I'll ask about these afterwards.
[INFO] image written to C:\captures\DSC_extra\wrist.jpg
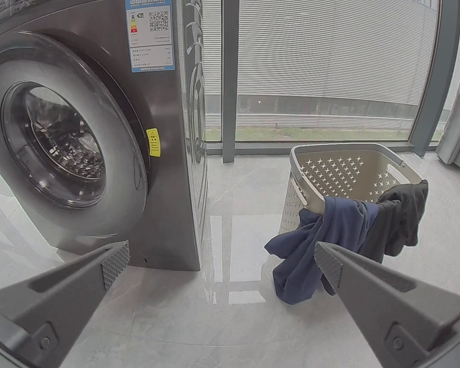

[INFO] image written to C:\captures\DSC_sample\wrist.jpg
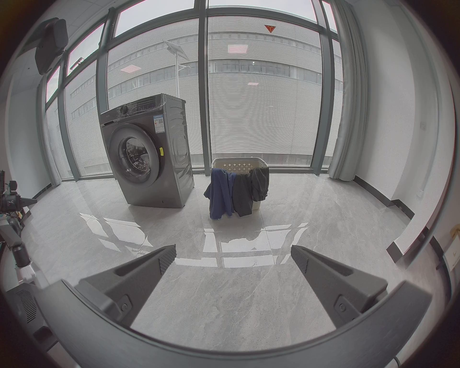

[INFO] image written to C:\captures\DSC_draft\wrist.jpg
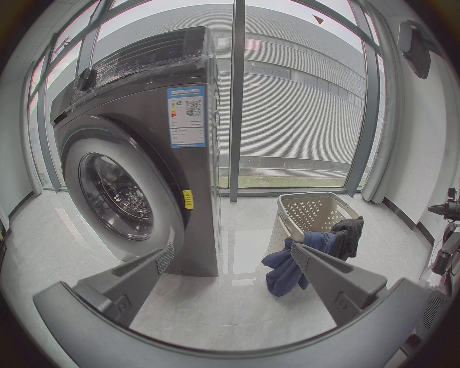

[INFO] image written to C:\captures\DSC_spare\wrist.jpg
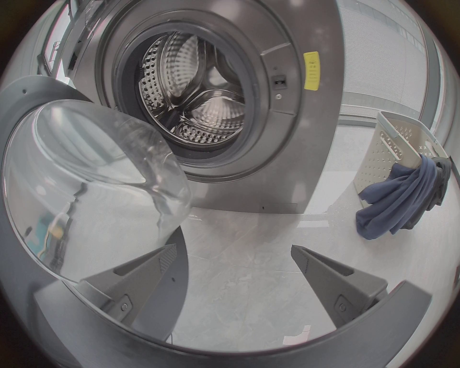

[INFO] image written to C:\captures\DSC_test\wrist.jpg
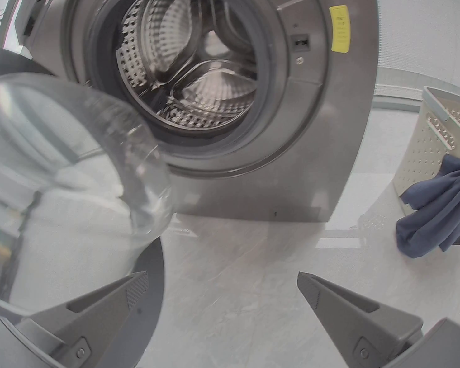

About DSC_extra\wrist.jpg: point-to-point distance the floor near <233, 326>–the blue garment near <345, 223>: 16.2 in
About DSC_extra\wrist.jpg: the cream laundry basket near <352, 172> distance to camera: 26.8 in
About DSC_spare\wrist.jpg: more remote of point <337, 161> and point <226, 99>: point <337, 161>
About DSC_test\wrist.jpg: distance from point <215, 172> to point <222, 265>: 11.8 in
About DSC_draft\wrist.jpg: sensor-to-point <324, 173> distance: 46.9 in
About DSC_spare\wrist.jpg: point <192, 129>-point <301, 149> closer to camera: point <301, 149>
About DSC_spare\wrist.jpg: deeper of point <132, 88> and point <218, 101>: point <218, 101>
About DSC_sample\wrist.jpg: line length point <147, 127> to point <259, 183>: 31.4 in
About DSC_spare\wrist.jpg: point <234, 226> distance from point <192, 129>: 18.5 in
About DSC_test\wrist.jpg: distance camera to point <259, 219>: 20.3 in
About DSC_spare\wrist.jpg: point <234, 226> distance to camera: 20.8 in
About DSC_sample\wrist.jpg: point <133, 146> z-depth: 31.1 in
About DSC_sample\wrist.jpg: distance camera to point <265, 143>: 59.5 in
